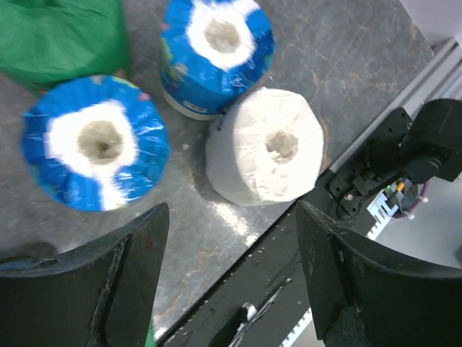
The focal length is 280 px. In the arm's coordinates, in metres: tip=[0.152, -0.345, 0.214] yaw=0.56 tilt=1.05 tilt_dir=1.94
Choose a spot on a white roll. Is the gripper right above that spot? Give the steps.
White roll: at (267, 148)
Going straight down, the gripper lands at: (182, 212)
Error right in the picture ≈ 0.073 m
Error up in the picture ≈ 0.063 m
Picture right, in the arm's axes = (cos(yaw), sin(yaw)) = (cos(0.56), sin(0.56)) = (0.847, 0.531)
Picture up, in the arm's axes = (-sin(yaw), cos(yaw)) = (-0.531, 0.847)
Move = error right × picture right + error up × picture up = 0.073 × (0.847, 0.531) + 0.063 × (-0.531, 0.847) = (0.028, 0.092) m
New position = tip + move = (0.152, -0.345) + (0.028, 0.092) = (0.180, -0.253) m
Distance to move = √(0.028² + 0.092²) = 0.096 m
Lined up (within 0.02 m)? 0.096 ≥ 0.02, so no
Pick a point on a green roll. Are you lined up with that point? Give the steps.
Green roll: at (60, 35)
Going straight down, the gripper lands at: (182, 212)
Error right in the picture ≈ -0.107 m
Error up in the picture ≈ 0.127 m
Picture right, in the arm's axes = (cos(yaw), sin(yaw)) = (cos(0.56), sin(0.56)) = (0.847, 0.531)
Picture up, in the arm's axes = (-sin(yaw), cos(yaw)) = (-0.531, 0.847)
Move = error right × picture right + error up × picture up = -0.107 × (0.847, 0.531) + 0.127 × (-0.531, 0.847) = (-0.158, 0.051) m
New position = tip + move = (0.152, -0.345) + (-0.158, 0.051) = (-0.006, -0.294) m
Distance to move = √((-0.158)² + 0.051²) = 0.166 m
Lined up (within 0.02 m)? 0.166 ≥ 0.02, so no
